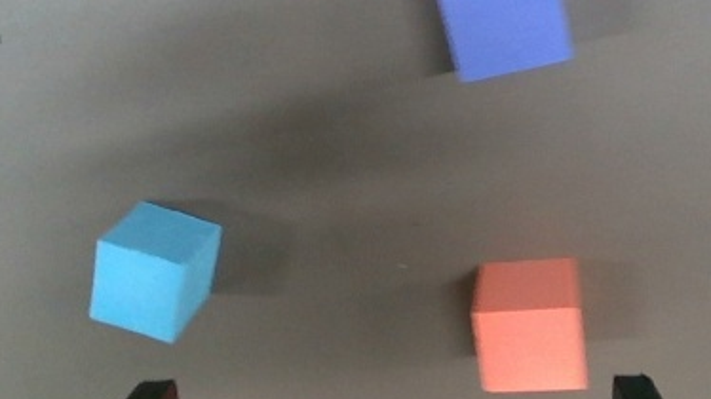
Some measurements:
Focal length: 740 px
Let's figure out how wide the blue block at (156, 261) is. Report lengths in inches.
Approximately 3.2 in
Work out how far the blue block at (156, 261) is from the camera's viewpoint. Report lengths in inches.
Approximately 18.4 in
